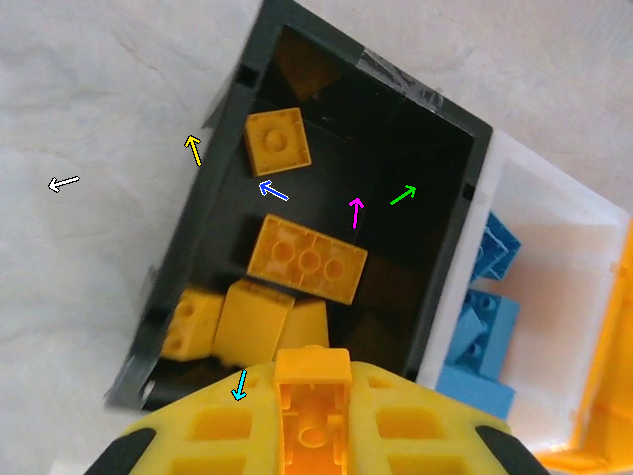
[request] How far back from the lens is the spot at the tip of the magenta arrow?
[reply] Maybe 24.2cm.
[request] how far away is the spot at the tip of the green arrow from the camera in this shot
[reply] 21.2cm from the camera.
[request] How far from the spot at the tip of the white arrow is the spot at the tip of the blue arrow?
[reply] The distance is about 10.2cm.
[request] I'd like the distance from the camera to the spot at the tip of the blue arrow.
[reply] The camera is 21.9cm from the spot at the tip of the blue arrow.
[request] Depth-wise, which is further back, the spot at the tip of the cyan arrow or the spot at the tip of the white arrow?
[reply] Farther: the spot at the tip of the white arrow
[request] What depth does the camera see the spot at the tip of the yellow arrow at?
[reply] It's 20.5cm away.
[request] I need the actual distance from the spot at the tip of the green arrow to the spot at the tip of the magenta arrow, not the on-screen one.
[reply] I'd say 4.1cm.
